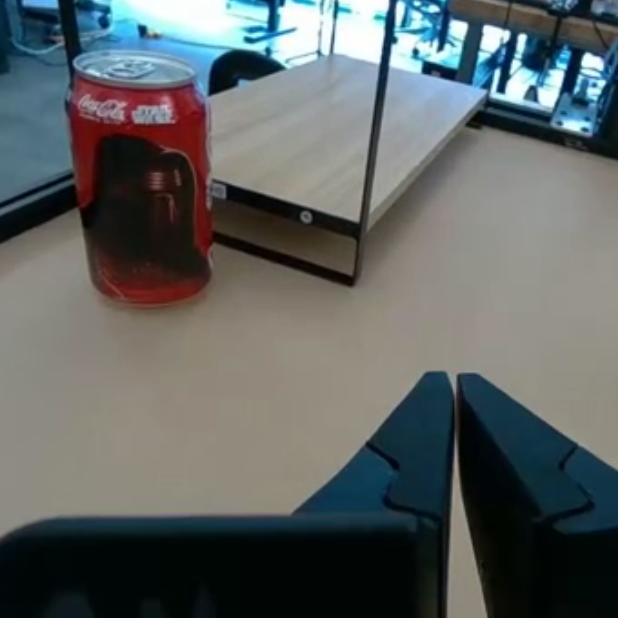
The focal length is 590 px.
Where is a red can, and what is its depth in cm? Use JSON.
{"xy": [140, 117], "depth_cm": 25.7}
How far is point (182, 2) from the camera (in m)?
3.638
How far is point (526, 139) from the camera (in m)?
0.707
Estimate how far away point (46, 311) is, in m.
0.307
